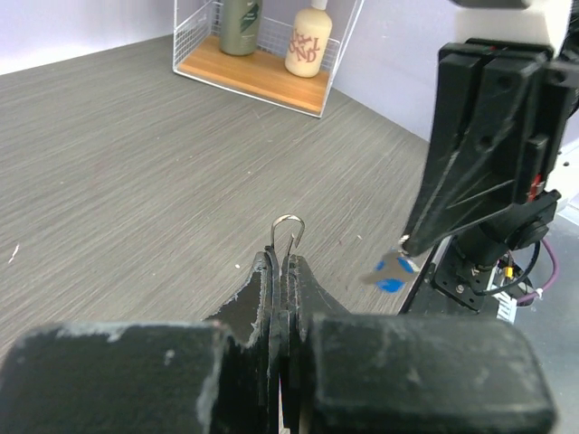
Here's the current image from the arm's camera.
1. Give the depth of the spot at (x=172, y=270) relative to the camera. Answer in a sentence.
The z-distance from the camera to the spot at (x=172, y=270) is 40.7cm.
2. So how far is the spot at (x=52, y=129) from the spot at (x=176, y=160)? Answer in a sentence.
The distance of the spot at (x=52, y=129) from the spot at (x=176, y=160) is about 18.1cm.
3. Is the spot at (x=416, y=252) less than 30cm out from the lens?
Yep.
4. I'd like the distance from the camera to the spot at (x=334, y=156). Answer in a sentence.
Along the camera's viewing axis, the spot at (x=334, y=156) is 63.1cm out.
